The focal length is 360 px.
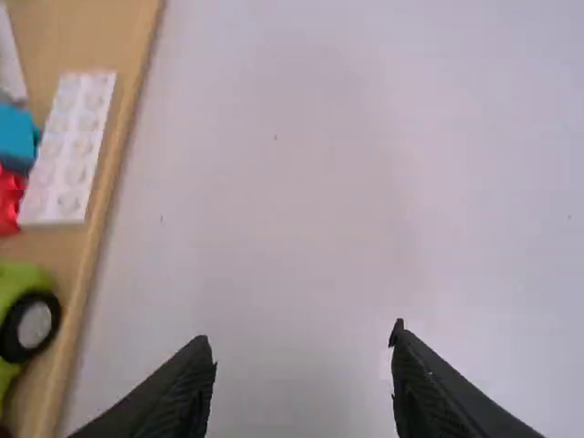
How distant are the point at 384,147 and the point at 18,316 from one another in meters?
0.18

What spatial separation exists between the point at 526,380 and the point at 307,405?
3.64 inches

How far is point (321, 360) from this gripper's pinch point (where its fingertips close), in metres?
0.06

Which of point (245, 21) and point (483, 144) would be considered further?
point (245, 21)

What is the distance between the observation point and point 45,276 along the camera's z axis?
0.15 meters

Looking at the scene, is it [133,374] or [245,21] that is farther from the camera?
[245,21]

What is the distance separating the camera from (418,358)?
2.95 inches

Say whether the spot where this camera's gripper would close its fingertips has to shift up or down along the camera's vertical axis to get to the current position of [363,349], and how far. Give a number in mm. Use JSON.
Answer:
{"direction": "down", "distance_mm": 20}

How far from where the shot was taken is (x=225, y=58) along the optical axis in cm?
22.7

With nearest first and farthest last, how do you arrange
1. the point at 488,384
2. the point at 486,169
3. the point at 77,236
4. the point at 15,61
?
the point at 488,384 < the point at 77,236 < the point at 486,169 < the point at 15,61

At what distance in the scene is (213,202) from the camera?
18.3 cm

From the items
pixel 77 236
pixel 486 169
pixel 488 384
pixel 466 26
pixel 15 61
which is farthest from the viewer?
pixel 466 26

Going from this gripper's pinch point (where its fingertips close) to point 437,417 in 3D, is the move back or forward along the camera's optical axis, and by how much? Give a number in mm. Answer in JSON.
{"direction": "back", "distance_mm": 31}

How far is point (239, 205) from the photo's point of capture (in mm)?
183

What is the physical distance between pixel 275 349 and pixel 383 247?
69 millimetres

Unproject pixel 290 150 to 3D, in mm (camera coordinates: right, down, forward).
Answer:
(-5, -40, 197)

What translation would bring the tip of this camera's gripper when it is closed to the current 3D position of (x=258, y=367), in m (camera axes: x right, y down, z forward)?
(-0.018, 0.027, 0.056)

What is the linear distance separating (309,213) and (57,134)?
13.8 centimetres

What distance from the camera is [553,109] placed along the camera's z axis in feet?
0.68

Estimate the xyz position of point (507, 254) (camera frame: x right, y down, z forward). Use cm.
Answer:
(10.0, 1.5, 17.1)

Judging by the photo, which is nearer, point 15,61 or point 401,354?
point 401,354

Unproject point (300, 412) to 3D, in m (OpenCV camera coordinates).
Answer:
(0.000, 0.077, 0.143)

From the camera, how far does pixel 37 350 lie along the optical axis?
0.14 meters

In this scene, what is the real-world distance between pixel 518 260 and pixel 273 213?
121 mm

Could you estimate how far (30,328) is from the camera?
14.0 cm

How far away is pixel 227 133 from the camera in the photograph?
202 mm

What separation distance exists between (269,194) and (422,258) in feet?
0.27
